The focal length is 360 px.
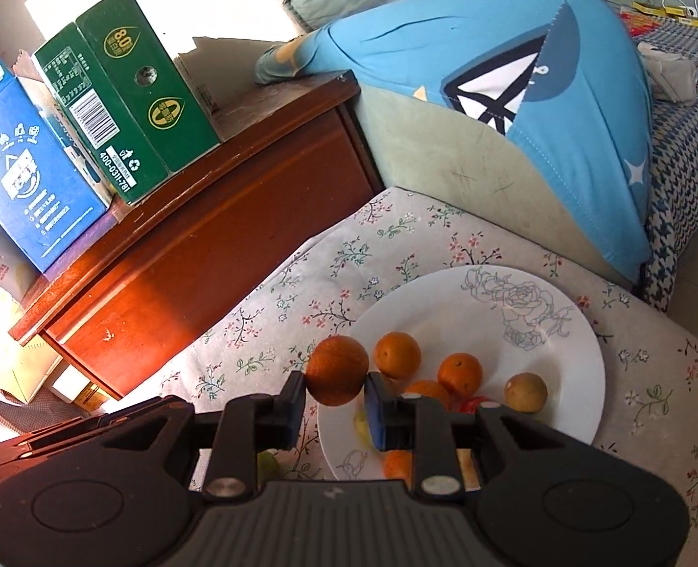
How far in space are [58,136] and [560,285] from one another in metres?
0.552

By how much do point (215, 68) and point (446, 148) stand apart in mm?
542

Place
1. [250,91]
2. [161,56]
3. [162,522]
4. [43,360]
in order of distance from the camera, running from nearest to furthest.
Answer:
1. [162,522]
2. [161,56]
3. [43,360]
4. [250,91]

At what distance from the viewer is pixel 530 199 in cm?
26.3

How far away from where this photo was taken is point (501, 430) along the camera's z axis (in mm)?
73

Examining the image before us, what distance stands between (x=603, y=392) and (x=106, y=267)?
44.3 centimetres

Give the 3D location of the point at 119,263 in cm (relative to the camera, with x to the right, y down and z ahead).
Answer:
(-24.1, -2.3, 32.9)

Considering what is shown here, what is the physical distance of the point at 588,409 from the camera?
0.174m

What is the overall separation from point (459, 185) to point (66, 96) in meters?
0.386

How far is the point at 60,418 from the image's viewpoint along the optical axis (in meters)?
0.445

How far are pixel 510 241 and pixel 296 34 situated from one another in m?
0.547

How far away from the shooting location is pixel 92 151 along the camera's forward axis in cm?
26.2

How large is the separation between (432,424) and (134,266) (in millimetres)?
362

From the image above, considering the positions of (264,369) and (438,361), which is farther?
(264,369)

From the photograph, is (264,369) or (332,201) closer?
(264,369)

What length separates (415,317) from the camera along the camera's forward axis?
11.39 inches

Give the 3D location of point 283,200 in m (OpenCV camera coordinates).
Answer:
(-0.074, -0.095, 0.401)

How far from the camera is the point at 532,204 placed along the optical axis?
0.265 meters

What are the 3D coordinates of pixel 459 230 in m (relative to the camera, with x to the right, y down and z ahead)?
(0.105, -0.051, 0.335)

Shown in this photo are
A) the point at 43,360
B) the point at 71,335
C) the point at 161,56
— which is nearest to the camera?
the point at 161,56

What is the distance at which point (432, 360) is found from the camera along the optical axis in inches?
10.22

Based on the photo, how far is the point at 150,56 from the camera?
24.2cm

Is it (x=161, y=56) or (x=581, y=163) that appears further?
(x=161, y=56)
